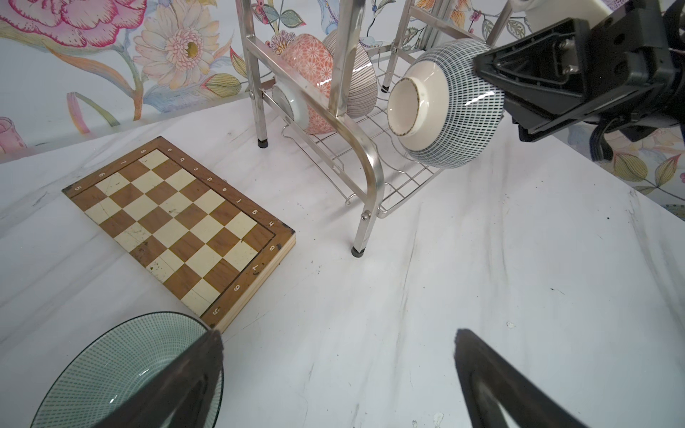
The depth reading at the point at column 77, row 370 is 174 millimeters.
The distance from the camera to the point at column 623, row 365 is 282 millimeters.
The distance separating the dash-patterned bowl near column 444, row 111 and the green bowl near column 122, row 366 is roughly 329 millimeters.
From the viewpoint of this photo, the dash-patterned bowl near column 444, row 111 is 204 millimeters away.
